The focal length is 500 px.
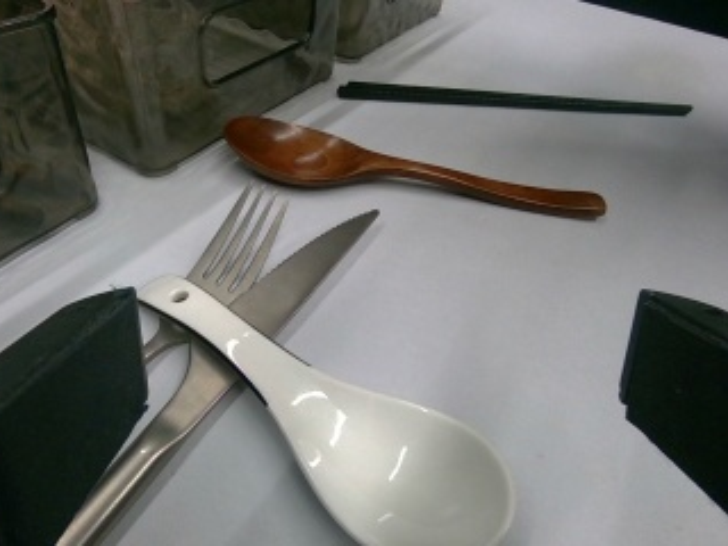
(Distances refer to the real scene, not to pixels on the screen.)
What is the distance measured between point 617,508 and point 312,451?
9.1 centimetres

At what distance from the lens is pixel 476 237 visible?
22.2cm

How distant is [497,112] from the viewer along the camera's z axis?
309 mm

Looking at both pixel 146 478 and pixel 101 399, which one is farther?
pixel 146 478

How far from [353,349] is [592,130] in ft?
0.75

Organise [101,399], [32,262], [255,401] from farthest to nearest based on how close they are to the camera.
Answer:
[32,262], [255,401], [101,399]

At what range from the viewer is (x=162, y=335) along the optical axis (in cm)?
16.0

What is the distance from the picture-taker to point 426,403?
161mm

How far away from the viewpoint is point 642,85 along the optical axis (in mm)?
368

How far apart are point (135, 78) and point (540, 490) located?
20.3 cm

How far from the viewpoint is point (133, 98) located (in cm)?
19.3

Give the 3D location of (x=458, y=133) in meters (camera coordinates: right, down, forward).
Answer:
(0.053, -0.080, 0.285)

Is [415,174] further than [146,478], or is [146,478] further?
[415,174]

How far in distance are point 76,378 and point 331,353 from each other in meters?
0.11

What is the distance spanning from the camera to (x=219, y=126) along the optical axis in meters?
0.23

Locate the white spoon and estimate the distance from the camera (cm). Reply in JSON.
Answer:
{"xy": [358, 437], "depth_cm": 13.8}

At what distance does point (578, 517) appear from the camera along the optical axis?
142 mm

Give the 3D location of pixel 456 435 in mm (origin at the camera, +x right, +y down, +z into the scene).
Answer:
(25, 45, 137)
